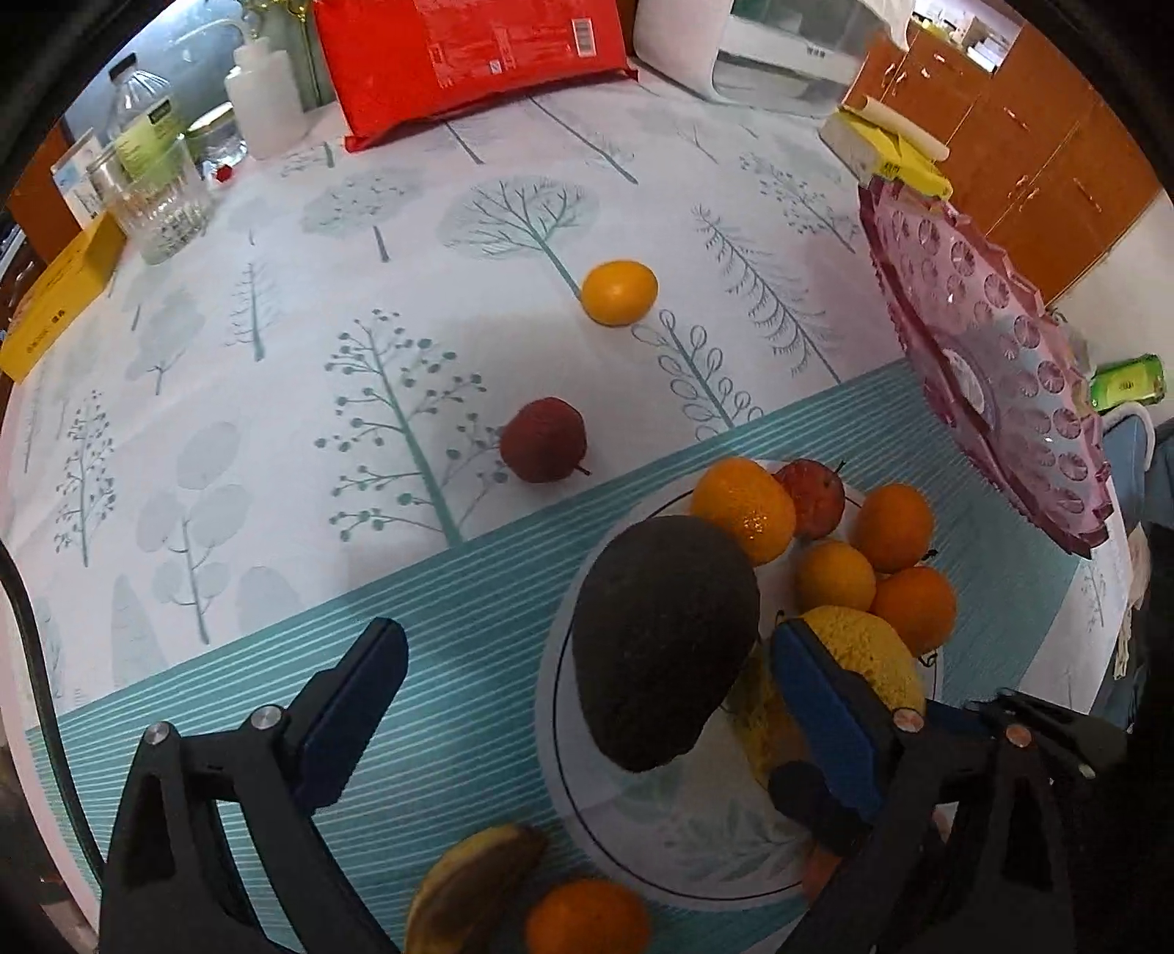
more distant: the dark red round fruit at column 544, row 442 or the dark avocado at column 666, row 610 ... the dark red round fruit
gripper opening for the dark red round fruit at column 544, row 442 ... 3.1 centimeters
